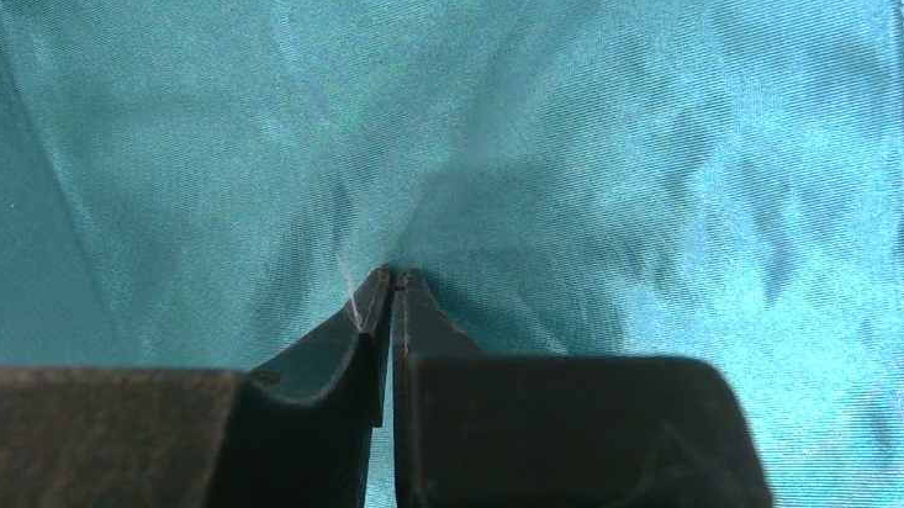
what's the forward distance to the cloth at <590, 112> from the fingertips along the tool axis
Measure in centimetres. Around 2.0 cm forward.
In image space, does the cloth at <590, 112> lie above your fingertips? Yes.
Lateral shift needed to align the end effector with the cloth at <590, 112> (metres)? 0.050 m right, approximately.
